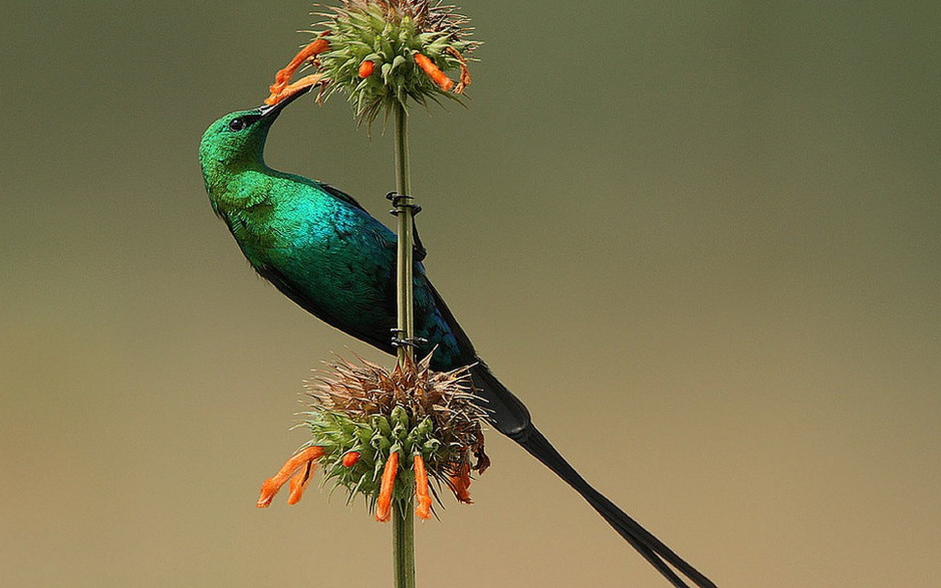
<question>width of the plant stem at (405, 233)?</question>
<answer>0.4 centimetres</answer>
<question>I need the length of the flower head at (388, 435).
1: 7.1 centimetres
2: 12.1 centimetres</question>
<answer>1</answer>
